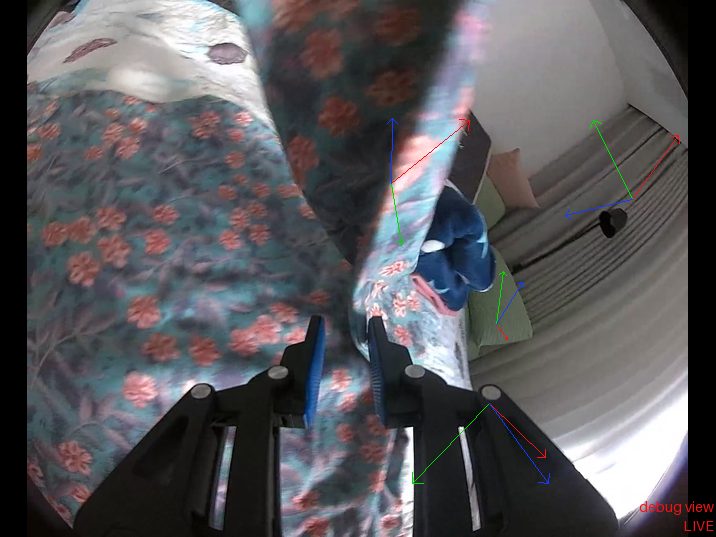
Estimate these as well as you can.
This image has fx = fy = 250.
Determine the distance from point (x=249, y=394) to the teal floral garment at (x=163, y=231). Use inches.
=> 4.5
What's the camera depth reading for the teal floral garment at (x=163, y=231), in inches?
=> 4.8
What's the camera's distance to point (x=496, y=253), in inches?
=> 42.5
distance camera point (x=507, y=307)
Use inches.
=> 35.4
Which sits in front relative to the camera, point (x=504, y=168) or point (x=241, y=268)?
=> point (x=241, y=268)
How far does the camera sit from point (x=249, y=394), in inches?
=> 2.4
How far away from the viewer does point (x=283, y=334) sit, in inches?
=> 5.8
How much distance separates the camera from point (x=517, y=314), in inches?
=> 34.5
